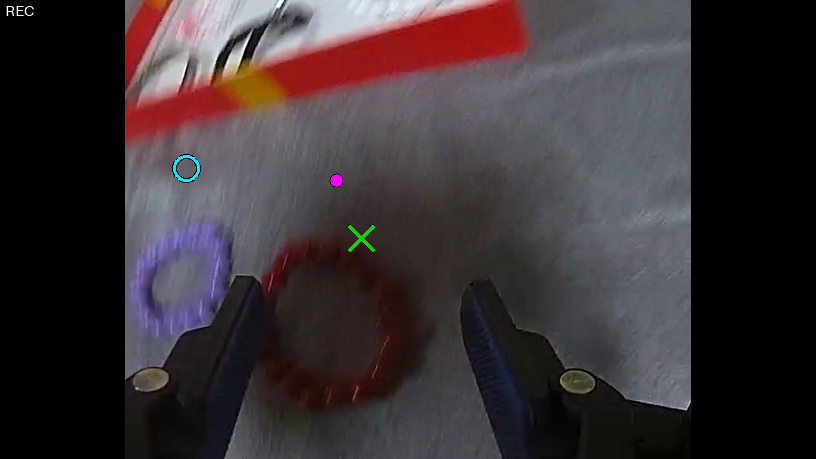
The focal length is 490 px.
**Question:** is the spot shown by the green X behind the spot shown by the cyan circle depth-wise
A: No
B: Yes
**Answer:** A

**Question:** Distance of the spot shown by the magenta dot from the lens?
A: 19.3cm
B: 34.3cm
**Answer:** A

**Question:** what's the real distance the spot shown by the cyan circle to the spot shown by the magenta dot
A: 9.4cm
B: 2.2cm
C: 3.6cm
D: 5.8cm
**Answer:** A

